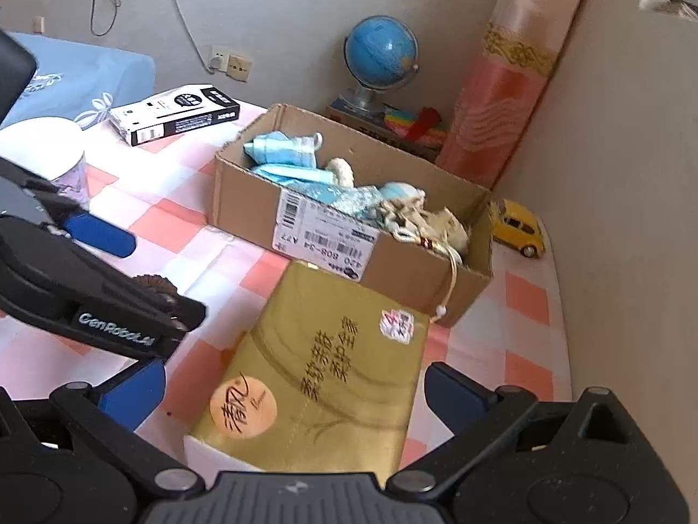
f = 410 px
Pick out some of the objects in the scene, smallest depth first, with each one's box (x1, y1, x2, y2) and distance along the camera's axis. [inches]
- brown cardboard box: [208, 104, 492, 327], 11.9 in
- light blue cloth: [289, 182, 384, 222], 12.4 in
- light blue cloth: [244, 131, 322, 169], 12.8 in
- light blue cloth: [251, 164, 337, 186], 13.2 in
- yellow toy car: [491, 200, 546, 258], 16.1 in
- white and black box: [109, 85, 240, 146], 17.4 in
- blue globe: [344, 16, 418, 91], 36.5 in
- white power outlet: [208, 45, 231, 72], 50.8 in
- white power outlet: [226, 54, 252, 82], 51.0 in

